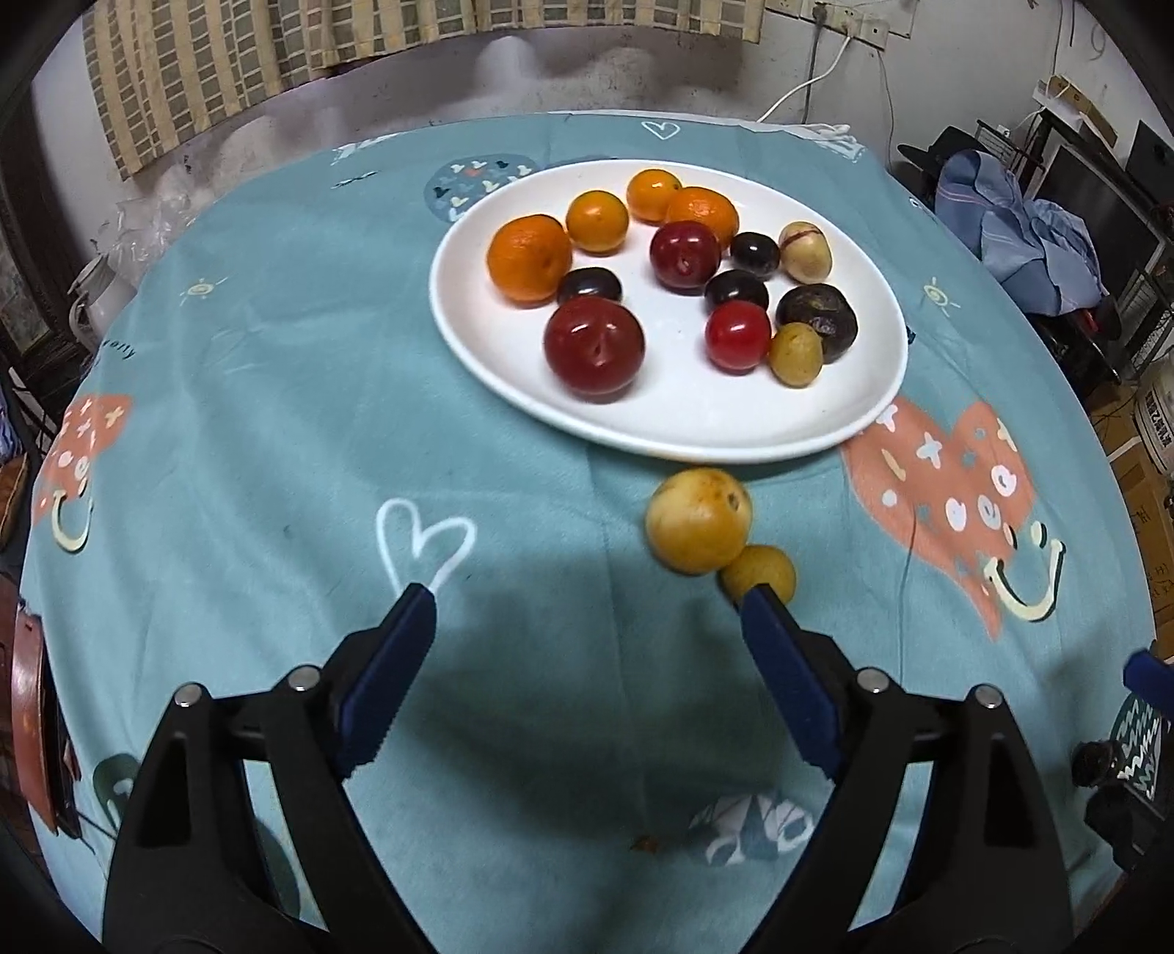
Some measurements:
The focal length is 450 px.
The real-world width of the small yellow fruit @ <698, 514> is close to 3.7 centimetres.
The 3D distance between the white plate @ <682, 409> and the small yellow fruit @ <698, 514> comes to 6.5 centimetres.
